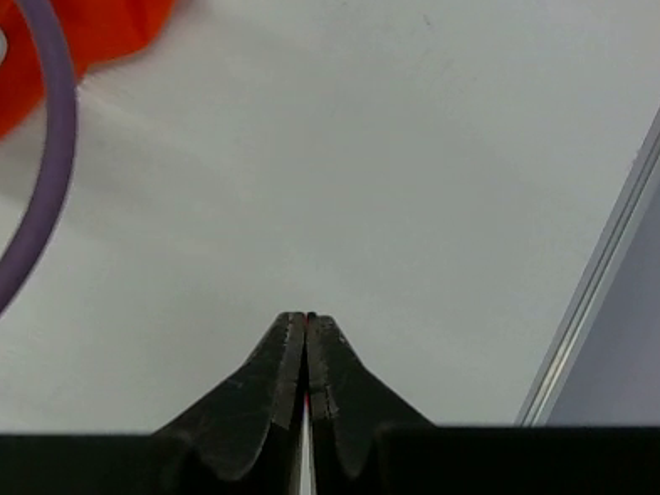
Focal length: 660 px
The depth of the surface at (556, 222) is 440 millimetres.
The distance of the surface at (81, 230) from the surface at (602, 10) is about 356 millimetres.
Between the surface at (192, 210) and the surface at (602, 10), the one more in the foreground is the surface at (192, 210).
